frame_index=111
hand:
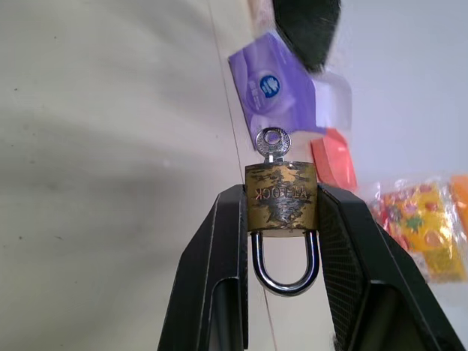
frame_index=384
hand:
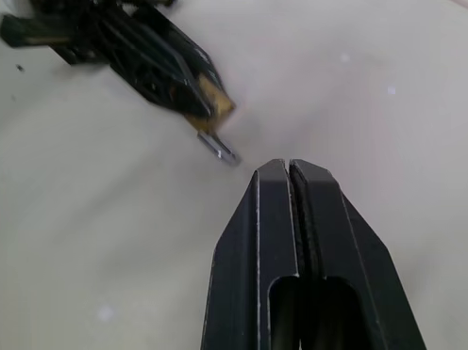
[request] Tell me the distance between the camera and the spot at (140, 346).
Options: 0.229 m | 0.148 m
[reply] 0.148 m
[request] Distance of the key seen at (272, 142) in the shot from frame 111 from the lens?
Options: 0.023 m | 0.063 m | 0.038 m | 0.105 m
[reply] 0.105 m
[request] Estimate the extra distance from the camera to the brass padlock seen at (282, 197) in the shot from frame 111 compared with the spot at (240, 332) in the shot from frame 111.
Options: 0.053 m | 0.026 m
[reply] 0.026 m
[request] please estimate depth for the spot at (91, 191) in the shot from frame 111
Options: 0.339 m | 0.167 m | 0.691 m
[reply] 0.167 m
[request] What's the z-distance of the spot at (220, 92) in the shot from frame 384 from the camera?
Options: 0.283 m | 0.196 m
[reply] 0.196 m
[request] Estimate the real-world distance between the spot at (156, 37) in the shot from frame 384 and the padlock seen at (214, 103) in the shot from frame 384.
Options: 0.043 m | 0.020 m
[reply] 0.043 m
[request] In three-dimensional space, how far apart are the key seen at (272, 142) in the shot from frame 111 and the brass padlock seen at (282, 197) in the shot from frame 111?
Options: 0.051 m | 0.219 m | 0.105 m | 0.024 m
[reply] 0.024 m
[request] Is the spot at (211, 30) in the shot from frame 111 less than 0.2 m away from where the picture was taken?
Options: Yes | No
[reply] No
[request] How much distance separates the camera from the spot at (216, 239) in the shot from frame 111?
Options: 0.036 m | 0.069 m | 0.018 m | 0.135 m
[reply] 0.069 m
